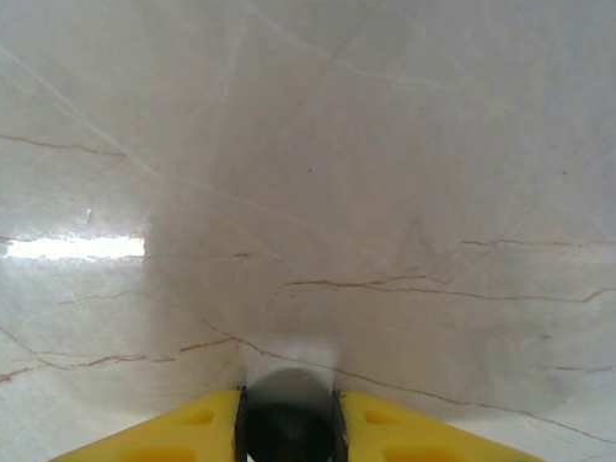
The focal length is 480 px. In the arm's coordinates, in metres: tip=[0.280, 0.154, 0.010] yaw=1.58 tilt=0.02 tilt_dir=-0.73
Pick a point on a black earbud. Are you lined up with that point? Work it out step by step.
Black earbud: at (285, 445)
Going straight down, the gripper lands at: (289, 417)
Error right in the image ≈ 0.000 m
Error up in the image ≈ 0.000 m
Image right, in the arm's axes = (cos(yaw), sin(yaw)) = (cos(1.58), sin(1.58)) = (-0.009, 1.000)
Image up, in the arm's axes = (-sin(yaw), cos(yaw)) = (-1.000, -0.009)
Move = error right · image right + error up · image up = 0.000 · (-0.009, 1.000) + 0.000 · (-1.000, -0.009) = (0.000, 0.000) m
Target = tip + move = (0.280, 0.154) + (0.000, 0.000) = (0.280, 0.154) m
Distance to move = √(0.000² + 0.000²) = 0.000 m
Lined up (within 0.02 m)? 0.000 < 0.02, so yes
